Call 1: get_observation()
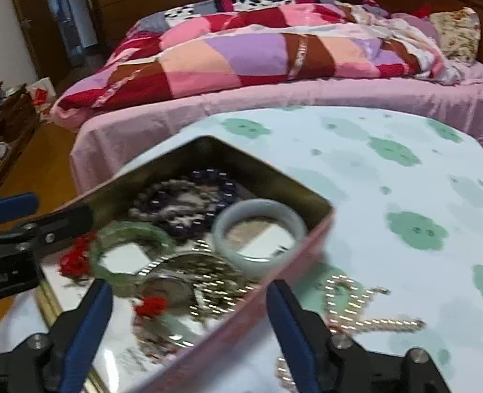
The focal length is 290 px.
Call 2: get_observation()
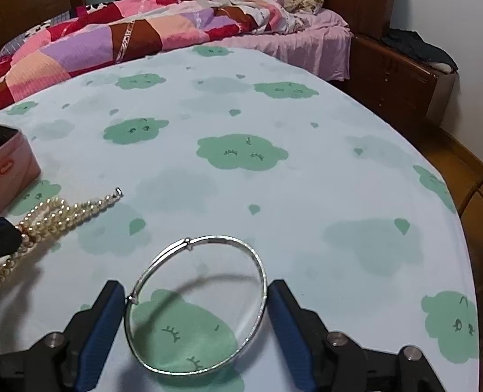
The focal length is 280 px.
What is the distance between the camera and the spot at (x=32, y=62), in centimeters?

Approx. 65.1 cm.

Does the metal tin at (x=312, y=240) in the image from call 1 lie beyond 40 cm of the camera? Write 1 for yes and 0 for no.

0

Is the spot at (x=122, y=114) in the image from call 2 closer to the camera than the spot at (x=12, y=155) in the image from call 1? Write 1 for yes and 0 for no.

1

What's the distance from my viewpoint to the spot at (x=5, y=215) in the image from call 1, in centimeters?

Approx. 15.7 cm.

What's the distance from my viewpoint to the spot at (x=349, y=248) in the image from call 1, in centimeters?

Approx. 22.6 cm.

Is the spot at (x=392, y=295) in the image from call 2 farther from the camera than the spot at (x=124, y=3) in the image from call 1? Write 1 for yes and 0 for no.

0

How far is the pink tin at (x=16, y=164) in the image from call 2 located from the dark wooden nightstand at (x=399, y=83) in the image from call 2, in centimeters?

Approx. 148.8 cm.

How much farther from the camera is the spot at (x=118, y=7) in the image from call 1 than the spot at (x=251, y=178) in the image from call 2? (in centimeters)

222.6 cm.

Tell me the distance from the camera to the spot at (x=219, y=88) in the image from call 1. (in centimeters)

Approx. 81.8 cm.

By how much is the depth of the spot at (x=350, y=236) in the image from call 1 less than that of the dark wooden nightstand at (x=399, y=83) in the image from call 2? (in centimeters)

90.6 cm.

